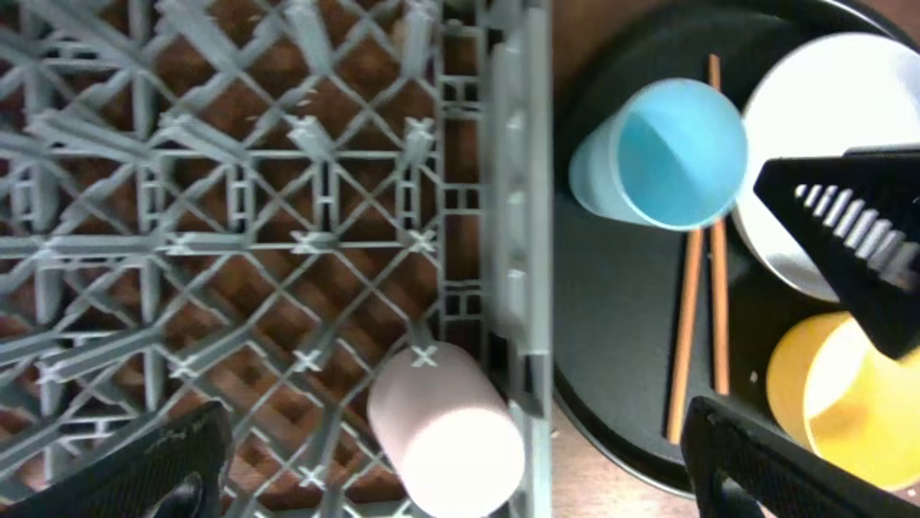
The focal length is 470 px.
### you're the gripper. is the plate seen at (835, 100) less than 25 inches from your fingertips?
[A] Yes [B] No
[A]

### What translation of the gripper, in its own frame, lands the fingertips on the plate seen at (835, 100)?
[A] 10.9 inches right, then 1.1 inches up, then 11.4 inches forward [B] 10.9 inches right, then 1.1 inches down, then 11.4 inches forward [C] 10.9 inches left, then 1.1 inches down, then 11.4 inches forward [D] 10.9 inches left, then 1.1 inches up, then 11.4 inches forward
[A]

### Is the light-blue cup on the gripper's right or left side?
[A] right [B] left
[A]

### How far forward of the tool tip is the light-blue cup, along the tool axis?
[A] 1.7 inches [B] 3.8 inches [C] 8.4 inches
[C]

